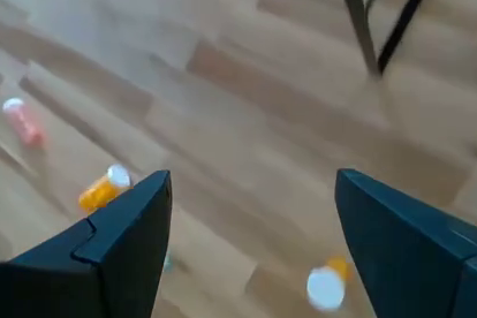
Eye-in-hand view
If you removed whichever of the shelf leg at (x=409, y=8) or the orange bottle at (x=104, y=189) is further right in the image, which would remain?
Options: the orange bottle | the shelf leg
the orange bottle

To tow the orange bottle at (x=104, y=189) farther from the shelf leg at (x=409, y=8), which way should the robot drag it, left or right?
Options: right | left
left

